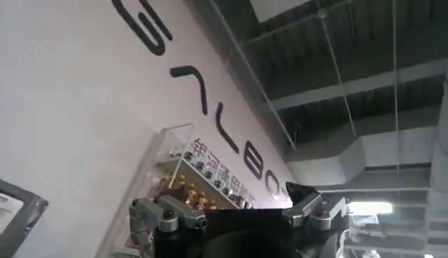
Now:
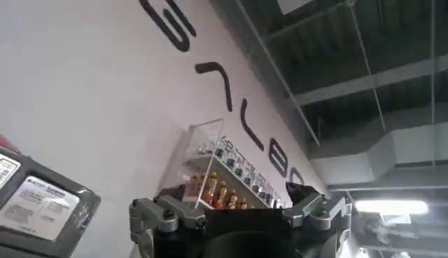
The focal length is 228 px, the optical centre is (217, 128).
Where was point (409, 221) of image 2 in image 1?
[376, 221]
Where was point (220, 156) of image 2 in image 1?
[189, 159]
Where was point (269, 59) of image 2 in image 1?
[247, 64]
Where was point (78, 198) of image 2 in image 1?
[22, 202]
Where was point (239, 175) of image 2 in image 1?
[208, 178]
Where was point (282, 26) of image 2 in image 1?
[260, 33]
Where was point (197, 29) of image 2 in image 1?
[174, 33]
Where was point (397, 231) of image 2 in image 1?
[367, 231]
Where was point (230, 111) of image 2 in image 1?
[205, 114]
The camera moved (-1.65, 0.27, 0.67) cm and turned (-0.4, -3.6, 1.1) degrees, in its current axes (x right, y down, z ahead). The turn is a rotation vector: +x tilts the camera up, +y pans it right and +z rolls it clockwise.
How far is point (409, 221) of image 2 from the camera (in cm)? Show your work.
Match in image 1: (376, 221)
Lens distortion: small
Corrected for the turn = (376, 221) rotated by (0.4, 3.6, -1.1) degrees = (400, 220)
Shift in x = 400 - 409 = -9 px, too small to triangulate
Estimated depth ~ 60.8 cm
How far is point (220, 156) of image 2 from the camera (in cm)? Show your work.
Match in image 1: (189, 159)
Lens distortion: small
Corrected for the turn = (189, 159) rotated by (0.4, 3.6, -1.1) degrees = (204, 158)
Shift in x = 204 - 220 = -16 px
Pixels from centre = 204 - 217 = -13 px
Depth = (focal length * move right - pixels from centre * move ahead) / shift = (228 * (-1.65) - (-13) * 0.67) / (-16) = (-376.2 - (-8.71)) / (-16) = -367.49 / (-16) = 23.0 cm
